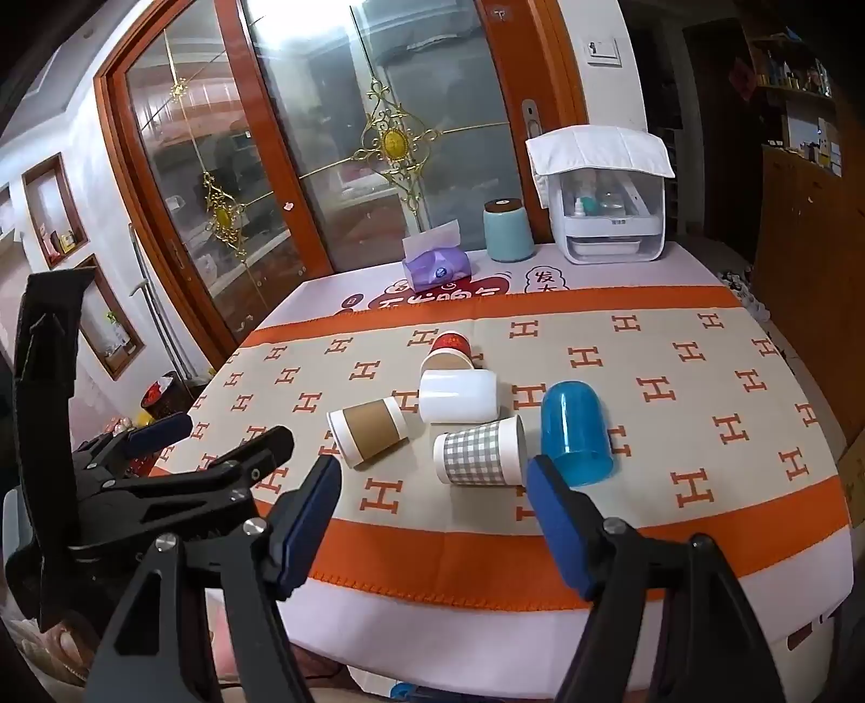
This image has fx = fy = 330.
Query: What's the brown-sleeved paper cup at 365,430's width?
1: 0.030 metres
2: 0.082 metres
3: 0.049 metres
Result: 2: 0.082 metres
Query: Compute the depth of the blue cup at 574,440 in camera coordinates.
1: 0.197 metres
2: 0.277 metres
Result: 2: 0.277 metres
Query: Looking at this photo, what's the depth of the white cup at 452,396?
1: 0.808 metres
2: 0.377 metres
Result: 2: 0.377 metres
